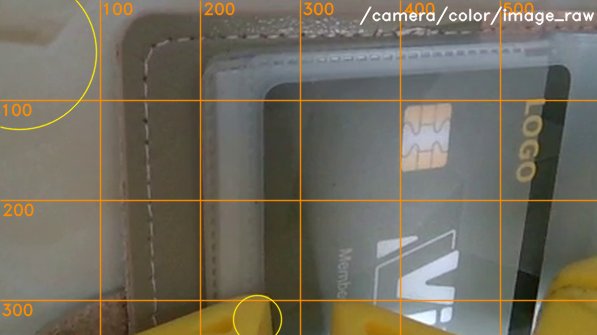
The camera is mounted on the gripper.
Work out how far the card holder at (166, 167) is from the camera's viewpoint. 84 mm
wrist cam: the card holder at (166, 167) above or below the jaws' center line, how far up 28 mm
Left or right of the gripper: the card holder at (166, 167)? left
